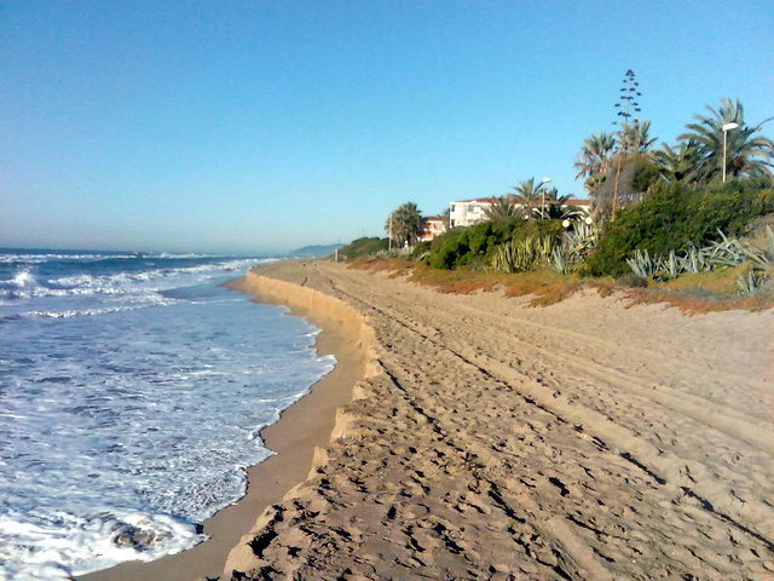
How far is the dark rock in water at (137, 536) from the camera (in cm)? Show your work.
Edge pixels: (115, 533), (153, 542)
Actual size ≈ 29.7 cm
Apparent size = √((153 - 115)² + (542 - 533)²) = 39 px
Focal length ≈ 540 px
Depth = focal length × actual size / apparent size = 540 × 29.7 / 39 = 411.2 cm
